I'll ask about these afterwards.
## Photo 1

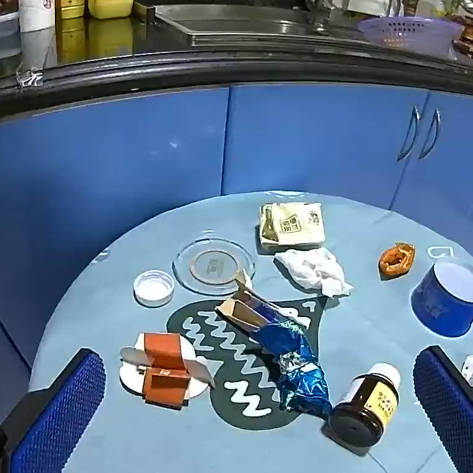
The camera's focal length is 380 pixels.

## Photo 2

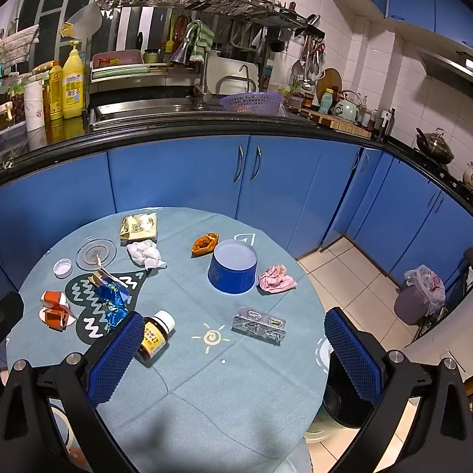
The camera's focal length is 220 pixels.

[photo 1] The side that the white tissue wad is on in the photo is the right.
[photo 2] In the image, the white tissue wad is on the left.
